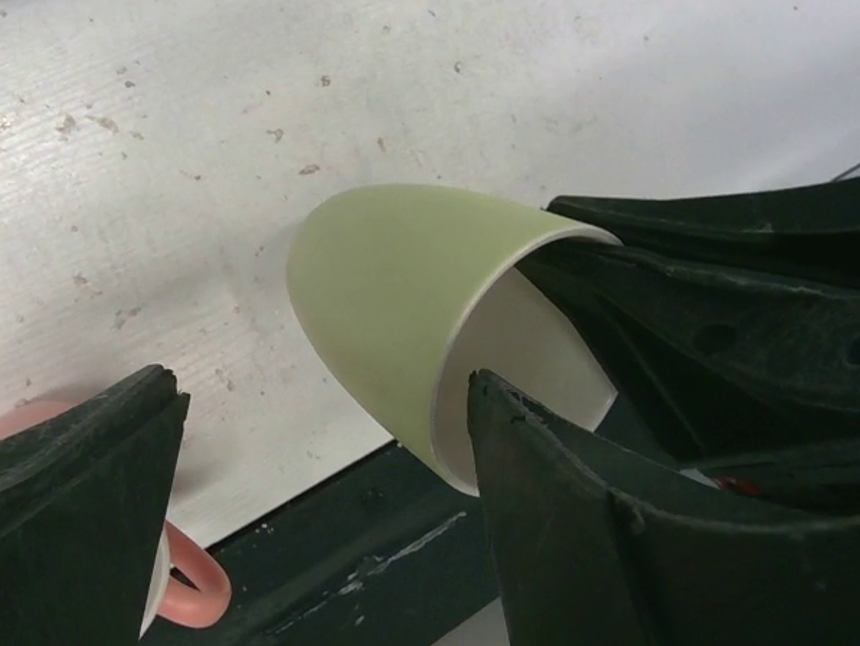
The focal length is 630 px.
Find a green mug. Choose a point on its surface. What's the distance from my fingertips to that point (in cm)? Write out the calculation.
Where the fingertips would meet: pixel (320, 378), depth ≈ 14.9 cm
Green mug: pixel (419, 310), depth ≈ 15.6 cm
Forward = object depth - fingertip depth = 15.6 - 14.9 = 0.7 cm
Right of the fingertips ≈ 2.4 cm
Down from the fingertips ≈ -1.6 cm
Total distance = √(forward² + right² + down²) = √(0.7² + 2.4² + (-1.6)²) = 3.0 cm
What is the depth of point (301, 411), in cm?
33.2
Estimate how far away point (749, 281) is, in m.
0.13
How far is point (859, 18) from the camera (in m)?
0.45
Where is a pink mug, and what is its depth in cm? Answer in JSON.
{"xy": [190, 606], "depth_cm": 22.9}
